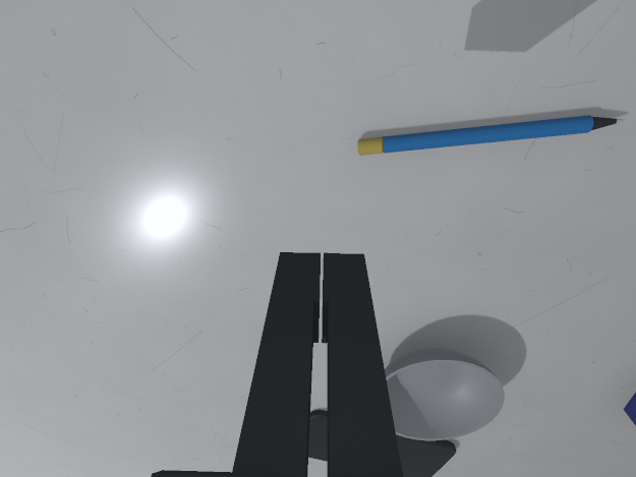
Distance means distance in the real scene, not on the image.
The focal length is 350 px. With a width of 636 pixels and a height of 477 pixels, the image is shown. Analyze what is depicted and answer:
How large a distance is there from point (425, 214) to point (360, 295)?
0.15 meters

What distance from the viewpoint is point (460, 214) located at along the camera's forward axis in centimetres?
23.1

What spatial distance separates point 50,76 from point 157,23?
73 millimetres

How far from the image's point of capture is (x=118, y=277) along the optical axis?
27.3 cm

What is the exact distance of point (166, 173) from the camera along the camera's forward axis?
0.23m

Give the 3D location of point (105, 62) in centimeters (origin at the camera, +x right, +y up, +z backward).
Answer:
(-11.9, 9.8, -19.4)

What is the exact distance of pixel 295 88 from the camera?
0.20m

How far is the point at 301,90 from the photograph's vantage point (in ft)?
0.64

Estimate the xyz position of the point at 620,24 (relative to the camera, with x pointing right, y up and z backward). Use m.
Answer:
(0.151, 0.107, -0.173)

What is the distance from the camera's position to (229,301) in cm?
28.0

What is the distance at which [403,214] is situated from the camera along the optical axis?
233mm

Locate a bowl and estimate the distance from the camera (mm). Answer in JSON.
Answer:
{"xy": [441, 394], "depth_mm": 318}

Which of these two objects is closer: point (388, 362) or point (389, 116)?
point (389, 116)

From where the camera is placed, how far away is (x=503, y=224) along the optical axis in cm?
23.3

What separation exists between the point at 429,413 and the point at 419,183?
0.22 meters

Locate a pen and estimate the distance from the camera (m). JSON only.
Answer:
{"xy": [483, 134], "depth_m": 0.195}

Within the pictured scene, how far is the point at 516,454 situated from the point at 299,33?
0.45 m

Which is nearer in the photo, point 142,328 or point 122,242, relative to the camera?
point 122,242

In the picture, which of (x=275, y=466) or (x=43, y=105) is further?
(x=43, y=105)
